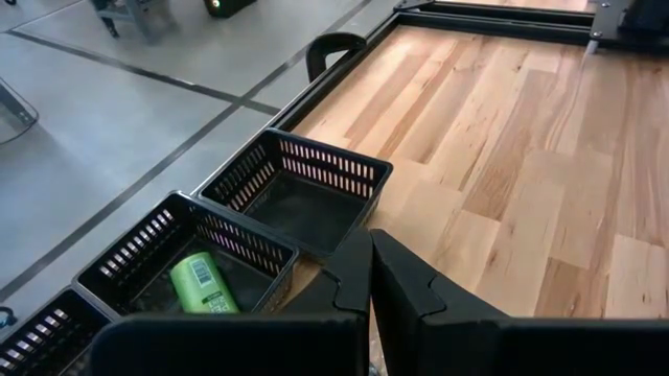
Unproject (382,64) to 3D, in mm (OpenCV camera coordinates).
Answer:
(74, -206, 549)

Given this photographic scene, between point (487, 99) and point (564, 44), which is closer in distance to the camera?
point (487, 99)

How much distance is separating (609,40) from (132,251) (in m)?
0.650

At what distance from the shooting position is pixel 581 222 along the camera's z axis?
309mm

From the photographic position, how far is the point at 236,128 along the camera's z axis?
188.9cm

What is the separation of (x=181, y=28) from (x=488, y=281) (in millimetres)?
3551

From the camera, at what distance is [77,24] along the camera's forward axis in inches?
136.73

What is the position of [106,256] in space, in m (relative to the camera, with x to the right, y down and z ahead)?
(-0.199, 0.056, 0.290)

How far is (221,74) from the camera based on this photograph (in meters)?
2.371

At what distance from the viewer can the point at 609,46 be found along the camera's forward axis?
0.480 metres

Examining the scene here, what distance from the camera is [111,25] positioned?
316.2 centimetres

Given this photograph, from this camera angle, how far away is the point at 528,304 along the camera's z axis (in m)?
0.266

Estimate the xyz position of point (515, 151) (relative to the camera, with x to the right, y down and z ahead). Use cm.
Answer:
(20.2, -4.4, 38.0)

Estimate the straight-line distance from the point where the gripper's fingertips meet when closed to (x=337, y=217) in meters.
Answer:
0.240

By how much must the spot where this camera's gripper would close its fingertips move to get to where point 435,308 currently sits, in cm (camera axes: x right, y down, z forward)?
(0.7, 0.2, -5.0)

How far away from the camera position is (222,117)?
6.521 ft

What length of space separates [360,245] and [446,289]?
1.16 inches

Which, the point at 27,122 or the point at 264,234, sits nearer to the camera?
the point at 264,234

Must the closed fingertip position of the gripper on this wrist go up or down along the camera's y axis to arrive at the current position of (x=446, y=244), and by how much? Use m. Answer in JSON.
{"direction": "down", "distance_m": 0.031}

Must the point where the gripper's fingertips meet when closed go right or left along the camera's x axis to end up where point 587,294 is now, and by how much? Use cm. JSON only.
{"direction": "right", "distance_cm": 18.9}

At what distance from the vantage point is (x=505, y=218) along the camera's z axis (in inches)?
12.73

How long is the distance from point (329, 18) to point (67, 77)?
7.095 ft

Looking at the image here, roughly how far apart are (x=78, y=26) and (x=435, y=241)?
14.697ft

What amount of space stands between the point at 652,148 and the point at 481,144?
0.172 m

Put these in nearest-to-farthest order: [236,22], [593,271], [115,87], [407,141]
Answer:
1. [593,271]
2. [407,141]
3. [115,87]
4. [236,22]

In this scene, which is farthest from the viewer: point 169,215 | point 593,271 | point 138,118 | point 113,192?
point 138,118

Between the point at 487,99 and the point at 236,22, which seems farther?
the point at 236,22
